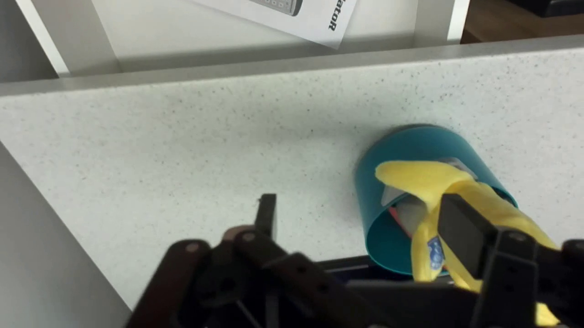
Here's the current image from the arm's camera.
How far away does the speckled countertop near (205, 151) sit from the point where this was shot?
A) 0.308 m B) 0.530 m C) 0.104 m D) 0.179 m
A
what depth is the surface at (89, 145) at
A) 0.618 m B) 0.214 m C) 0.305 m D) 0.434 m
C
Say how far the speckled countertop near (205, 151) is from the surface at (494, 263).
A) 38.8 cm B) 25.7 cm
B
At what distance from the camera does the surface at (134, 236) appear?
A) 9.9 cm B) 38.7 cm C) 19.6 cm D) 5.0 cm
B
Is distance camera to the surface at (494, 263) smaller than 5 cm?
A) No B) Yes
A
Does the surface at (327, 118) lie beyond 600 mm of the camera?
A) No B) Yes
A
